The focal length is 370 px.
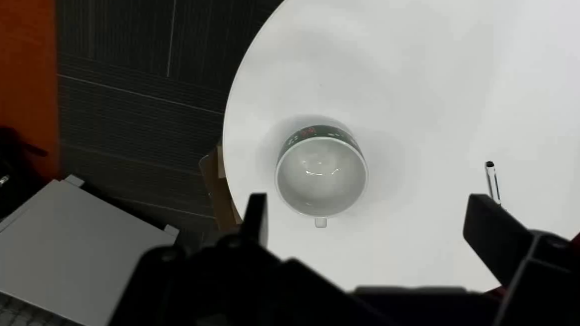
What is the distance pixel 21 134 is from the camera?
1.29 metres

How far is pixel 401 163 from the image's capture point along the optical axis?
547mm

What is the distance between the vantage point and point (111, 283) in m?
1.10

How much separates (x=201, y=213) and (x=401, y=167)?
1005 mm

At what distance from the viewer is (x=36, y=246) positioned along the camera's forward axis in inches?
41.68

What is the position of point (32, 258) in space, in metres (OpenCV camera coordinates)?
(-0.711, 0.266, 1.026)

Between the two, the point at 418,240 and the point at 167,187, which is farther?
the point at 167,187

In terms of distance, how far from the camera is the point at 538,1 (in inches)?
17.64

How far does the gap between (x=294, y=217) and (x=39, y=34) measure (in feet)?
3.50

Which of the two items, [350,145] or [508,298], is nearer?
[508,298]

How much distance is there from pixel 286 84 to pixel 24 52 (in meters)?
1.09

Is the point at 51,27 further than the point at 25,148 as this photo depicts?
No

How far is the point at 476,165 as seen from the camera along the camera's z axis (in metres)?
0.55

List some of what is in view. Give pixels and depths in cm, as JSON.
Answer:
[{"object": "pen", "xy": [492, 181], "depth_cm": 55.9}]

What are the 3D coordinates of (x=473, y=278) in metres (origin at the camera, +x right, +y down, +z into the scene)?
(0.327, 0.207, 0.646)

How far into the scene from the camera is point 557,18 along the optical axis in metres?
0.46

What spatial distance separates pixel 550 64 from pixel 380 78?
0.22 metres

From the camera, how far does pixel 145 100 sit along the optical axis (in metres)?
1.22
